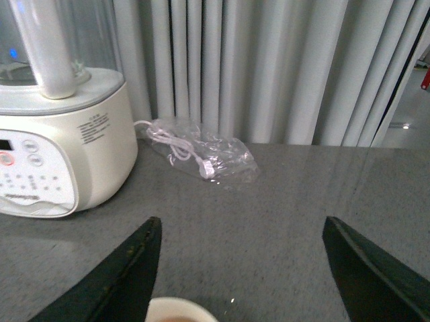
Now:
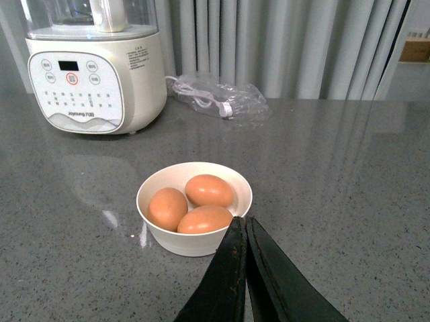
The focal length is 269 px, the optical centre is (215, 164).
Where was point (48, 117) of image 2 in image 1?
out of view
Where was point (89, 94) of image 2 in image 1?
[31, 176]
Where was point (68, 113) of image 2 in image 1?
[4, 195]
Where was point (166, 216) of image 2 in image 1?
out of view
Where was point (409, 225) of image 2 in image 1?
out of view
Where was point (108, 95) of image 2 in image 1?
[55, 177]
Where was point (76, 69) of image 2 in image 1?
[10, 148]
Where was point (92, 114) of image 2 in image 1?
[36, 197]
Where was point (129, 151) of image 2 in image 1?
[85, 242]
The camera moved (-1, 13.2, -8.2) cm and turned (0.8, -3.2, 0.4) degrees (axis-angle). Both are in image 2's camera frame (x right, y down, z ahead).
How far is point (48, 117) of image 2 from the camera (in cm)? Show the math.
Match in image 1: out of view, so can't triangulate
Depth by eye ≈ 45.2 cm
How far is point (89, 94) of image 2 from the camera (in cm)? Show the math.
Match in image 1: (31, 176)
Lens distortion: small
Corrected for the turn = (31, 176) rotated by (-0.8, 3.2, -0.4) degrees = (52, 180)
Shift in y = 180 − 94 = 86 px
Pixels from centre = 180 − 164 = 16 px
Depth = (focal length × move down − pixels from centre × move ahead) ÷ shift = (269 × 13.2 − 16 × (-8.2)) ÷ 86 = (3550.8 − (-131.2)) ÷ 86 = 3682 ÷ 86 = 42.8 cm
